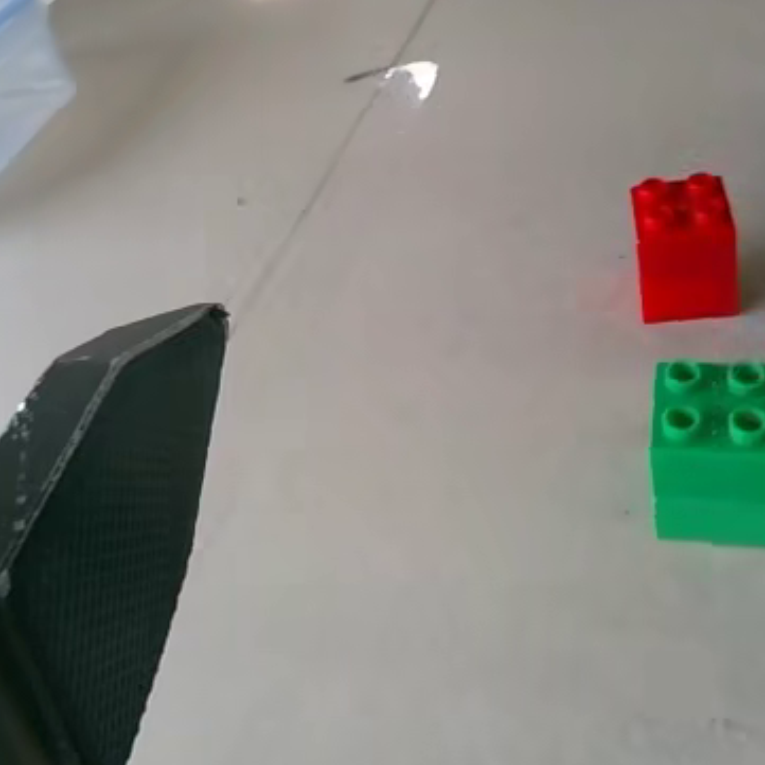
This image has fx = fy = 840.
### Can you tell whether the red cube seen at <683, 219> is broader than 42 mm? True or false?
false

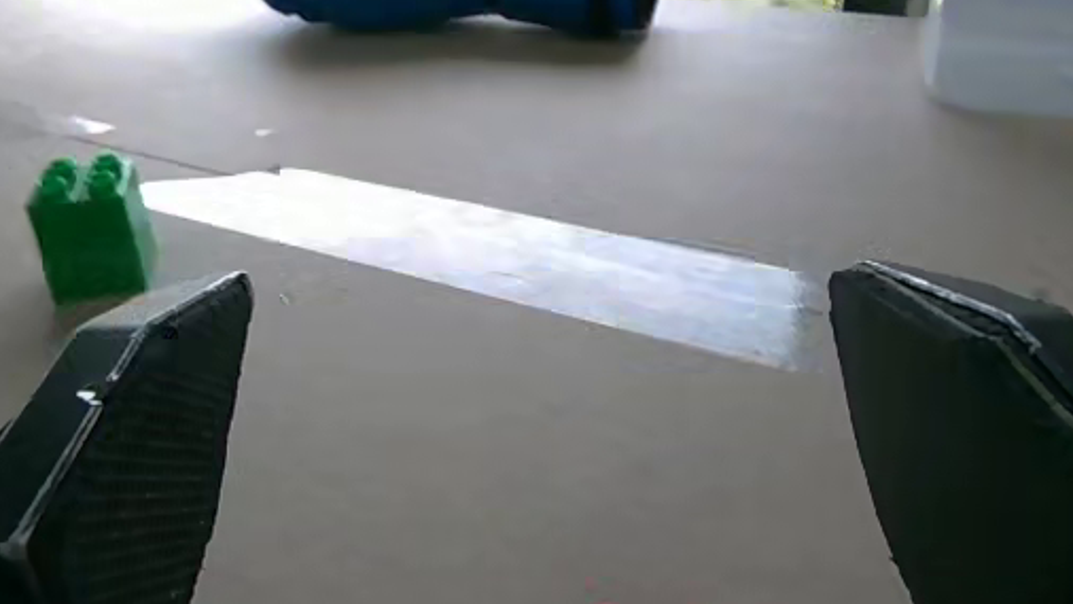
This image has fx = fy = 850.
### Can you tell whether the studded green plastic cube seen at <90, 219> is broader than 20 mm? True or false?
true

